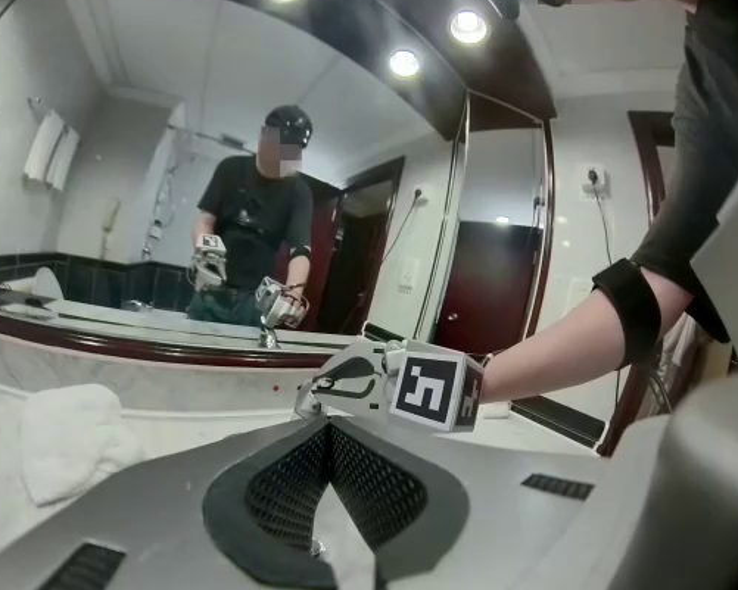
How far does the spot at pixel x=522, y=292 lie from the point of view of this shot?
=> Approx. 162 centimetres.
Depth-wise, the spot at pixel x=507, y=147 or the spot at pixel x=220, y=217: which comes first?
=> The spot at pixel x=220, y=217.
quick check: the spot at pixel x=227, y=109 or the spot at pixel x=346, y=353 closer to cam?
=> The spot at pixel x=346, y=353.
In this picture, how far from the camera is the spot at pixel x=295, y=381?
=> Approx. 40 centimetres.
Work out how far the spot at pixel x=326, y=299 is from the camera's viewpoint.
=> Approx. 198 centimetres.
